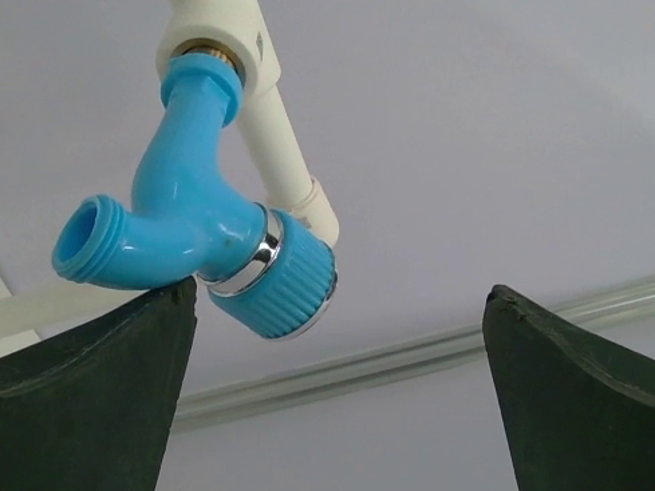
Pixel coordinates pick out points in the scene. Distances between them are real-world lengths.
> What's the as-the-crow-flies distance from pixel (x=576, y=86) to pixel (x=148, y=460)?
about 514 millimeters
> What's the range from the camera to pixel (x=148, y=460)?
about 119 millimeters
> How far is pixel (x=299, y=246) from me, looking through this camera?
about 166 millimeters
> Estimate how far from the lens pixel (x=350, y=22) is.
about 474 millimeters
> Less than 200 millimeters between the lens and pixel (x=58, y=161)? (Y/N)
N
> Looking at this photo, what's the depth of pixel (x=576, y=86)?
about 496 millimeters
> For this image, determine the depth of pixel (x=344, y=410).
about 606 millimeters
> Calculate the distance from pixel (x=336, y=245) to pixel (x=299, y=246).
about 414 millimeters
